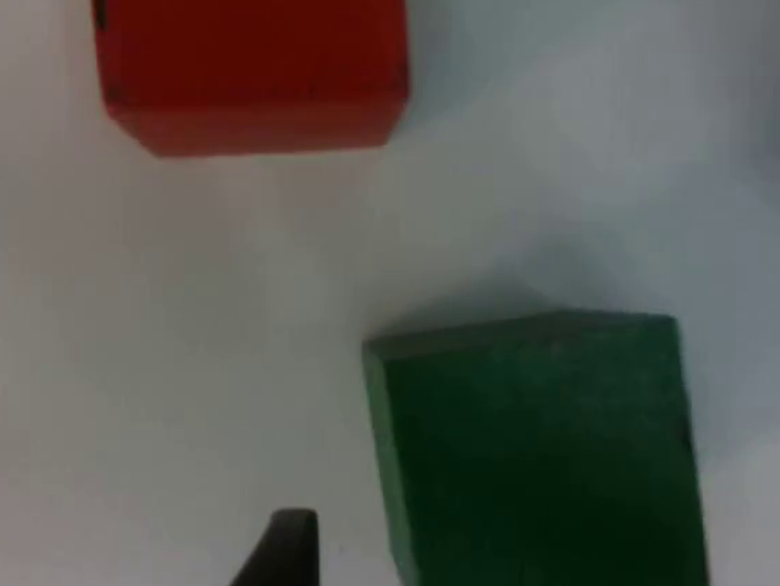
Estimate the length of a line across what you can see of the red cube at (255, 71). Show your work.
Real size: about 4.7 cm
Edges: (99, 71), (407, 71)
Size in pixels = 407 - 99 = 308 px
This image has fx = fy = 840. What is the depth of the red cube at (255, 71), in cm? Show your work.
Depth = focal length * real size / size in pixels = 840 * 4.7 / 308 = 12.8 cm
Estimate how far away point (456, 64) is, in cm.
18.0
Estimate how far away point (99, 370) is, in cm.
17.9
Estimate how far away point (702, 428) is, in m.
0.19
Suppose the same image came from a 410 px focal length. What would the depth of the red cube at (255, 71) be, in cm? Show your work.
Depth = focal length * real size / size in pixels = 410 * 4.7 / 308 = 6.3 cm
